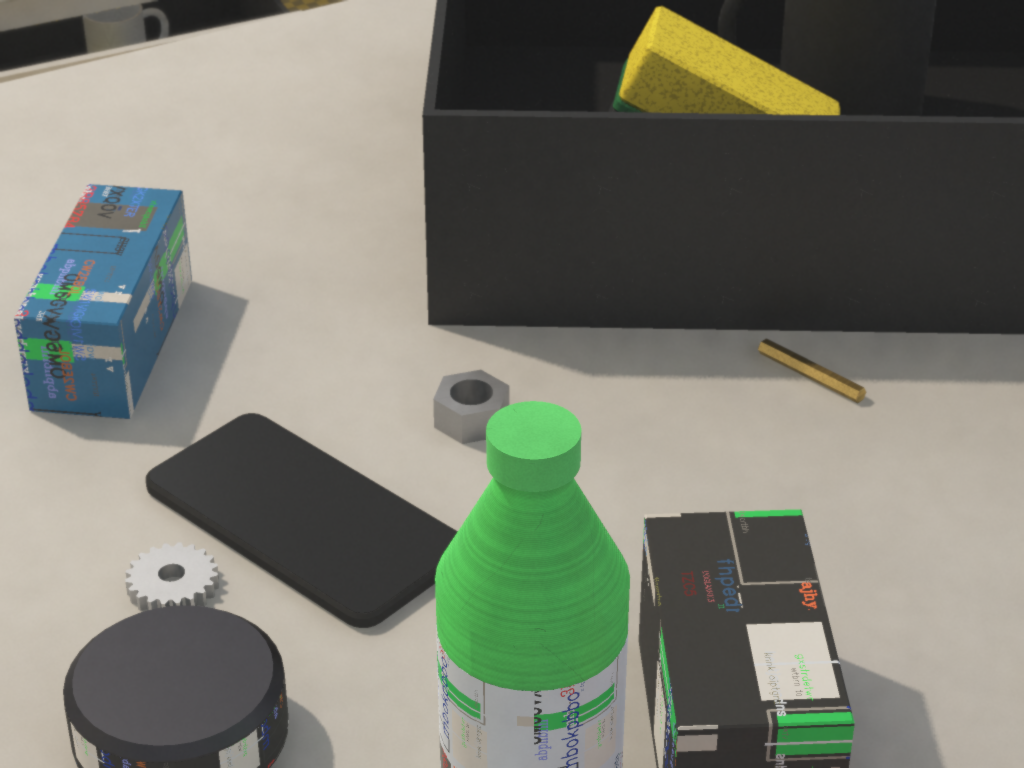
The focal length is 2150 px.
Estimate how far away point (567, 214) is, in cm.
104.0
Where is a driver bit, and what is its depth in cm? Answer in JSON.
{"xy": [812, 370], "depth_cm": 103.9}
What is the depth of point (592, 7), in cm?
129.8
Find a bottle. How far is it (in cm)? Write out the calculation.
Location: (532, 610)
Opposite edges: (435, 584), (629, 584)
Size in the image = 629 - 435 = 194 px
Physical size ≈ 6.4 cm
Depth = focal length · physical size / size in the image = 2150 · 6.4 / 194 = 70.9 cm
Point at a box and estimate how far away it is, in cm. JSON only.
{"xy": [104, 301], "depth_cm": 100.0}
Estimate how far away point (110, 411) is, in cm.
101.6
